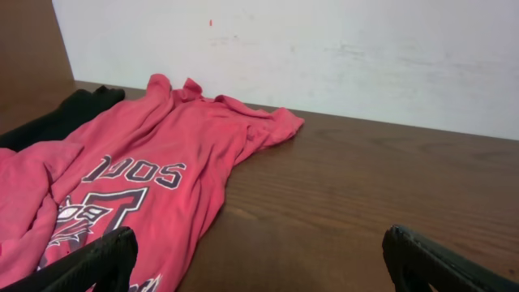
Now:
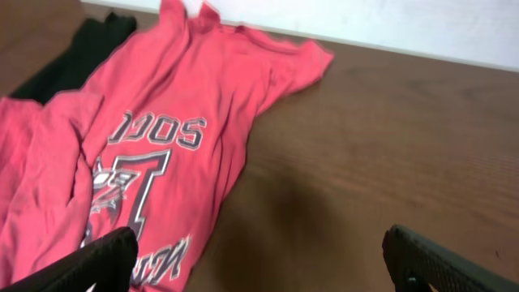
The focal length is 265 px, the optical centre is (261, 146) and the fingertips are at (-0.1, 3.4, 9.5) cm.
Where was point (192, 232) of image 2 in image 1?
[164, 271]
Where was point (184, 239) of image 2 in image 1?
[154, 279]
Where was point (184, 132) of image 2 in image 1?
[163, 173]
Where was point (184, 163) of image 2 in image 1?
[161, 200]
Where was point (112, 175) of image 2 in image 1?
[81, 210]
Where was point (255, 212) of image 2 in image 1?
[234, 251]
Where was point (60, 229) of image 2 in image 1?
[7, 261]
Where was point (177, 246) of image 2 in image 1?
[145, 286]
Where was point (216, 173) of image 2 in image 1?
[194, 210]
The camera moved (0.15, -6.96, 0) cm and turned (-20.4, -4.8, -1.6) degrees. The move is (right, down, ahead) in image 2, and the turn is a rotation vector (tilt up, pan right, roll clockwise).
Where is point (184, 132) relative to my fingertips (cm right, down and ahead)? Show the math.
In image 1: (163, 173)
Lens distortion: small
Corrected for the turn = (163, 173) rotated by (20.4, 4.8, 1.6) degrees = (186, 75)
Shift in y = 75 - 132 = -57 px
Pixels from centre = 75 - 146 = -71 px
Depth = (focal length * move down - pixels from centre * move ahead) / shift = (265 * (-6.96) - (-71) * 0) / (-57) = (-1844.4 - 0) / (-57) = -1844.4 / (-57) = 32.4 cm
Right of the camera = (x - centre x) * depth / focal length = (184 - 261) * 32.4 / 265 = -9.4 cm
Down from the camera = (y - centre y) * depth / focal length = (132 - 146) * 32.4 / 265 = -1.7 cm
Offset = (right, down, depth) - fingertips = (-9.4, -1.7, 32.4) - (-0.1, 3.4, 9.5) = (-9.3, -5.1, 22.9) cm
If I closed now, would that point be between the fingertips? no
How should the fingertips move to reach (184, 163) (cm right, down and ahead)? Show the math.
In image 1: (161, 200)
Lens distortion: small
Corrected for the turn = (161, 200) rotated by (20.4, 4.8, 1.6) degrees = (186, 102)
Shift in y = 102 - 163 = -61 px
Pixels from centre = 102 - 146 = -44 px
Depth = (focal length * move down - pixels from centre * move ahead) / shift = (265 * (-6.96) - (-44) * 0) / (-61) = (-1844.4 - 0) / (-61) = -1844.4 / (-61) = 30.2 cm
Right of the camera = (x - centre x) * depth / focal length = (184 - 261) * 30.2 / 265 = -8.8 cm
Down from the camera = (y - centre y) * depth / focal length = (163 - 146) * 30.2 / 265 = 1.9 cm
Offset = (right, down, depth) - fingertips = (-8.8, 1.9, 30.2) - (-0.1, 3.4, 9.5) = (-8.7, -1.5, 20.7) cm
If I closed now, would that point be between the fingertips? no
